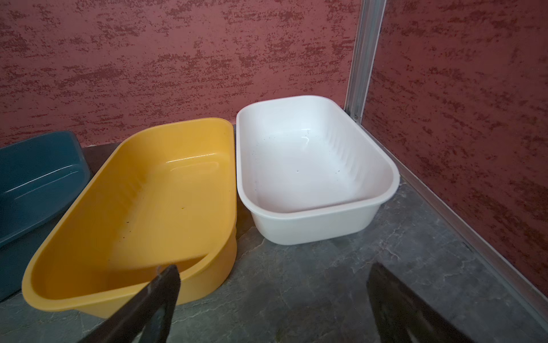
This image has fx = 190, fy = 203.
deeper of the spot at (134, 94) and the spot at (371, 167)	the spot at (134, 94)
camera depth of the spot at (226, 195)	10.7 inches
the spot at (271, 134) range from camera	14.6 inches
